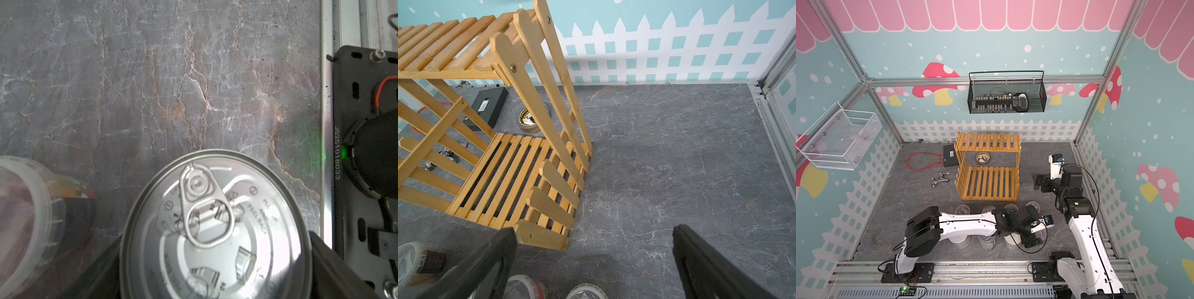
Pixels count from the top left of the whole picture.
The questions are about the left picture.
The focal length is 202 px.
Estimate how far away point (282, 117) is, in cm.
18.6
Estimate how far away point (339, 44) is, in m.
0.204
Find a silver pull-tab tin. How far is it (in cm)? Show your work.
Pixel: (213, 236)
Opposite edges: (124, 233), (307, 233)
Size in the image = 307 − 124 = 183 px
Real size ≈ 7.1 cm
Depth = focal length × real size / size in the image = 202 × 7.1 / 183 = 7.8 cm
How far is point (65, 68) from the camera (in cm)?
19.2
